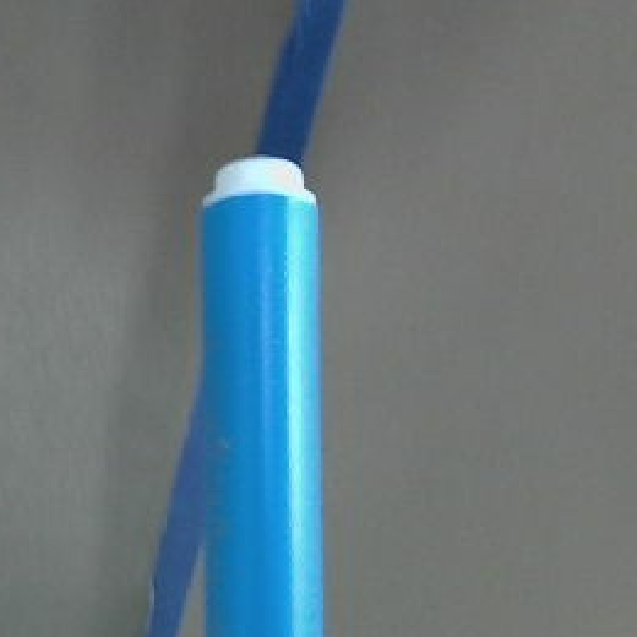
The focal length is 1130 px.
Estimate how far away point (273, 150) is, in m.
0.23
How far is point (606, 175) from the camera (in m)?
0.24
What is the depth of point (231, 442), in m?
0.14
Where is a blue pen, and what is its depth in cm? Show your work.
Pixel: (260, 214)
Edge pixels: (208, 587), (323, 586)
Span in pixels = sqrt((323 - 208)**2 + (587 - 586)**2) = 115 px
Physical span ~ 1.4 cm
Distance = focal length * physical span / span in pixels = 1130 * 1.4 / 115 = 13.8 cm
